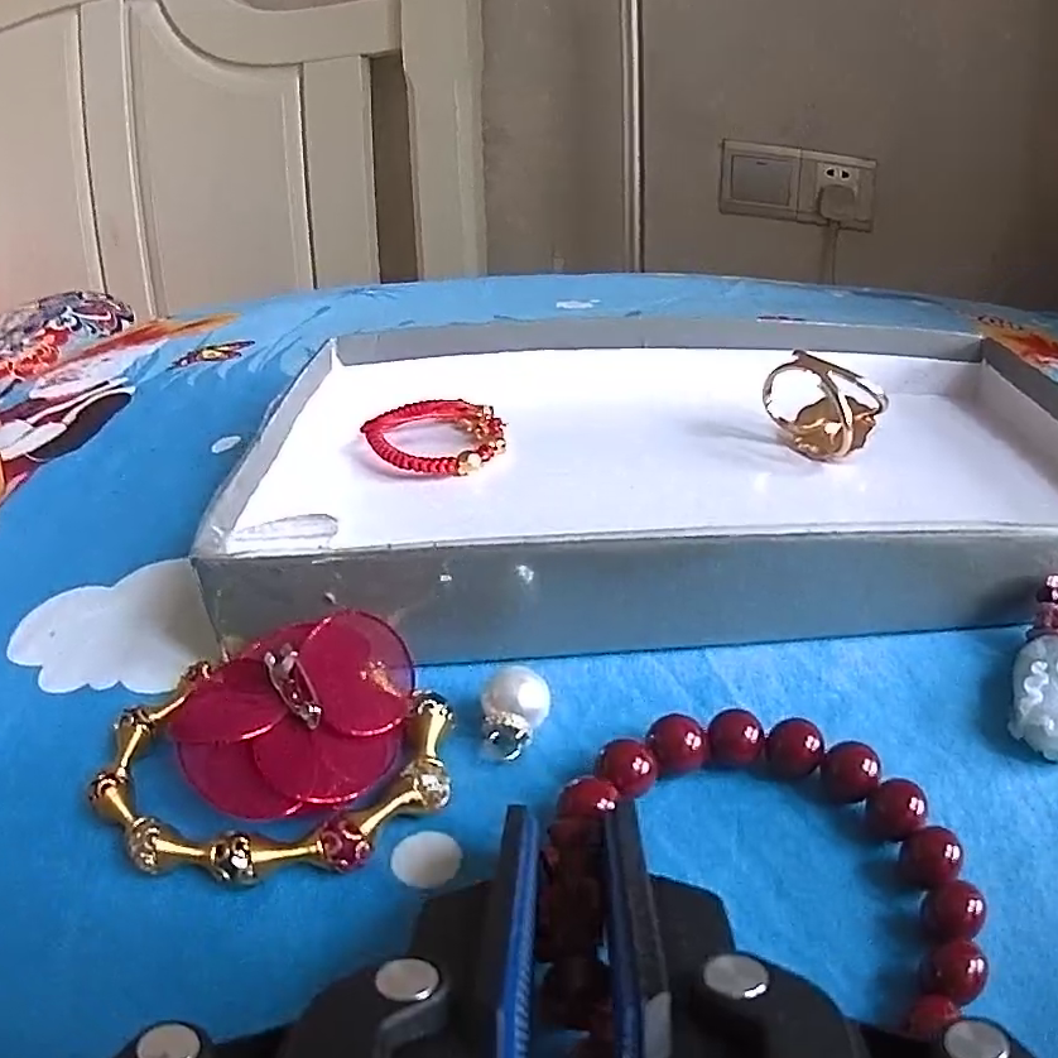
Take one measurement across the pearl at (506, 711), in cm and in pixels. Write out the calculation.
Real size ≈ 1.8 cm
Opposite edges: (483, 744), (536, 671)
Apparent size = √((536 − 483)² + (744 − 671)²) = 90 px
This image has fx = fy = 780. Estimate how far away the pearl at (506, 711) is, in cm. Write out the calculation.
Depth = focal length × real size ÷ apparent size = 780 × 1.8 ÷ 90 = 15.6 cm
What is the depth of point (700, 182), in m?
0.75
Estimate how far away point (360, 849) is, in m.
0.13
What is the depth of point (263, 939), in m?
0.12
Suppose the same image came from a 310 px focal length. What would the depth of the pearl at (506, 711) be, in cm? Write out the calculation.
Depth = focal length × real size ÷ apparent size = 310 × 1.8 ÷ 90 = 6.2 cm
